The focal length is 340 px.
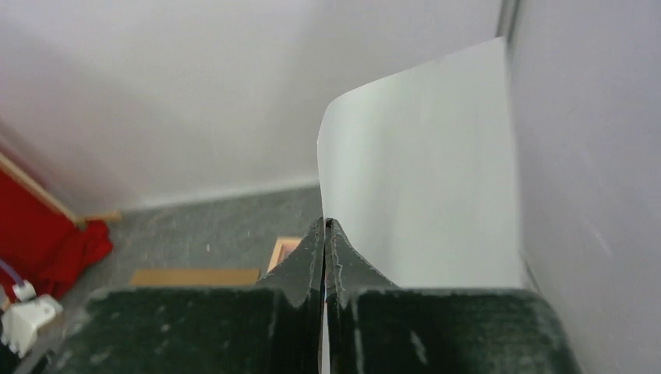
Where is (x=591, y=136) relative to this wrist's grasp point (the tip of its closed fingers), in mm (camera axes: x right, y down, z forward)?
(334, -82, 273)

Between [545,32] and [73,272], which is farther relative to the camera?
[73,272]

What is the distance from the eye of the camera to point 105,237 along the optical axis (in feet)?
2.754

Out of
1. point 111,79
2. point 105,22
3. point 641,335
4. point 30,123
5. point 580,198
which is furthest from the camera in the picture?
point 30,123

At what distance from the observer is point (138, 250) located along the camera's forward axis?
80.4 centimetres

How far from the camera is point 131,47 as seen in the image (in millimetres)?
626

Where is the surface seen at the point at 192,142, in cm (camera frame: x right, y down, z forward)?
(-31.6, -10.7, 78.1)

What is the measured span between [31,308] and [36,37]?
0.473 m

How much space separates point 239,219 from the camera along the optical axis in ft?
2.664

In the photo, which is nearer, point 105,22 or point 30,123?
point 105,22

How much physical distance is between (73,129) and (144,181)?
19.0 cm

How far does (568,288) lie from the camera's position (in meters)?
0.515

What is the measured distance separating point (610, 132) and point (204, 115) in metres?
0.696

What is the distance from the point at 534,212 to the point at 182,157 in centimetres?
75.7

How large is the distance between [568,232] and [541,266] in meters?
0.113

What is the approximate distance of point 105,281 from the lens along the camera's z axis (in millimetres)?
766

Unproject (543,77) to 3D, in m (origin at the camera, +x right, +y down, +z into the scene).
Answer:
(0.328, -0.169, 0.510)

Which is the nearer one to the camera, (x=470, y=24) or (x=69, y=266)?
(x=470, y=24)

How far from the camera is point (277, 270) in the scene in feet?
0.290

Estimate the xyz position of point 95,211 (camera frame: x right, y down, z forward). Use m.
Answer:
(-0.643, 0.064, 0.920)

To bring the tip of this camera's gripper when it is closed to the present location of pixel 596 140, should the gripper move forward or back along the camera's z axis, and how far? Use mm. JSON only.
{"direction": "forward", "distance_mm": 266}

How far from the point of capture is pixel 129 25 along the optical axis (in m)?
0.598

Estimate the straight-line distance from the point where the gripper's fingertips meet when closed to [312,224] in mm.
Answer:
621

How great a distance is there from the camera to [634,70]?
0.347m

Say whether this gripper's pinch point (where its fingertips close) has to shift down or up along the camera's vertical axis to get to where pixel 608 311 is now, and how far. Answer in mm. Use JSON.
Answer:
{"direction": "down", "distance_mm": 144}

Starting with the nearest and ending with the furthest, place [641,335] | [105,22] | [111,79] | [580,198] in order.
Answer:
[641,335]
[580,198]
[105,22]
[111,79]

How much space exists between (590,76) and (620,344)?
33.9 cm
